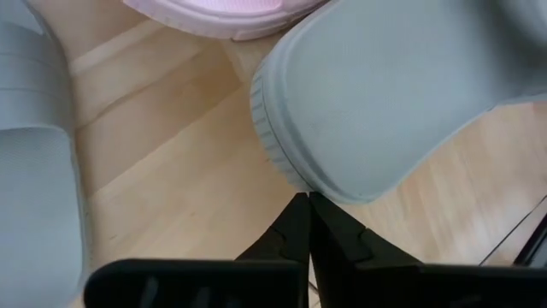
1. Depth order question: does the surface at (22, 72) come after the surface at (197, 154) going away from the camera?
No
2. Tell which is farther away: the surface at (447, 225) or the surface at (311, 90).
The surface at (447, 225)
3. From the camera's viewpoint, is the surface at (129, 67) closer in than the surface at (418, 139)?
No
4. So is the surface at (108, 172) further from the camera than 0.3m, would you say?
No
